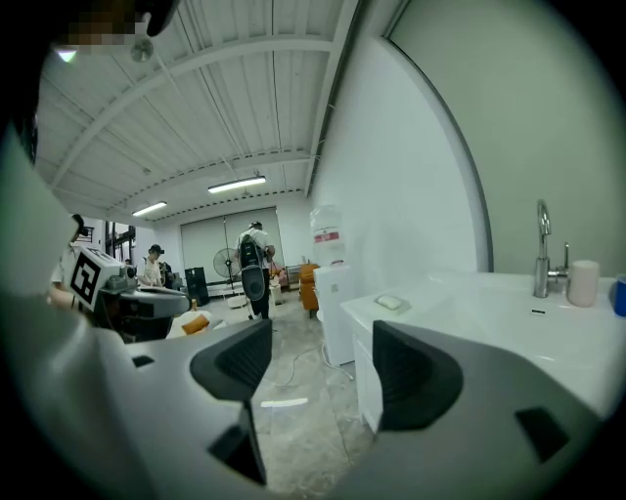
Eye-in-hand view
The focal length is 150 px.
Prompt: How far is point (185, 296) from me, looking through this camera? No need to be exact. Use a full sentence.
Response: Point (185, 296) sits 17 centimetres from the camera.

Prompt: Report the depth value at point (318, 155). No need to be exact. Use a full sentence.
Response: The scene depth at point (318, 155) is 257 centimetres.

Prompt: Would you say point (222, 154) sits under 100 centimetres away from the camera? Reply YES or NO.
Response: NO

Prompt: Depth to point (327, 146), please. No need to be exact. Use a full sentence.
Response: The distance from the camera to point (327, 146) is 208 centimetres.

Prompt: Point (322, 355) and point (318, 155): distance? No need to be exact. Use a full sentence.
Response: In the real scene, point (322, 355) and point (318, 155) are separated by 314 centimetres, point to point.

